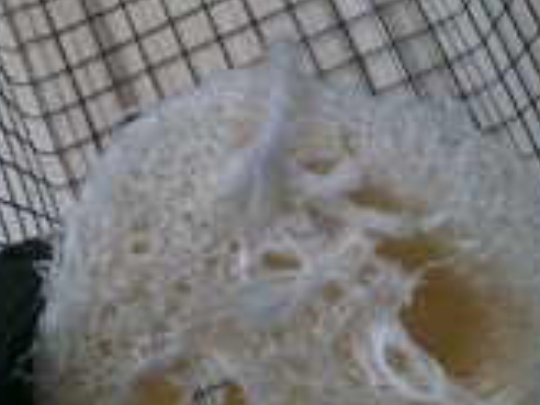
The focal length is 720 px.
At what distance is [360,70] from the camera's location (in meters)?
0.237

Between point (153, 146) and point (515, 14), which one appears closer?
point (153, 146)

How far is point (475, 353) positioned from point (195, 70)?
189 mm

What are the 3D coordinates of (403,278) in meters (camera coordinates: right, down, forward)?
(0.011, 0.007, 0.062)

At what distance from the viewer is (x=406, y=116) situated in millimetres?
61

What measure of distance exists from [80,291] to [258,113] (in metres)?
0.021

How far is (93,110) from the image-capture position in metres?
0.239

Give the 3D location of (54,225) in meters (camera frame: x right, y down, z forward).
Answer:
(-0.071, 0.008, 0.232)

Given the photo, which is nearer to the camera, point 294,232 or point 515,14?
point 294,232

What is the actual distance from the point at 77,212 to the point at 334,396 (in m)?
0.028

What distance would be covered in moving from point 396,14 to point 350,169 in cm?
19.2

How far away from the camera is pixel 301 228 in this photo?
6.1 cm

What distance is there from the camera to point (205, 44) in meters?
0.240

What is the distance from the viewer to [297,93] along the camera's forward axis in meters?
0.061

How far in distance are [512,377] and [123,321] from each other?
0.113ft

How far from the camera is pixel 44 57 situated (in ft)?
0.795

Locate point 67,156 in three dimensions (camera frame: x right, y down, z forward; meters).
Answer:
(-0.068, -0.015, 0.237)

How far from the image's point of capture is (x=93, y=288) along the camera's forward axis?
0.060m

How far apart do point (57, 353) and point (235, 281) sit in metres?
0.017

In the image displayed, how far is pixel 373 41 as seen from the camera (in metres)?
0.238

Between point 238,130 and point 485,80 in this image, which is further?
point 485,80
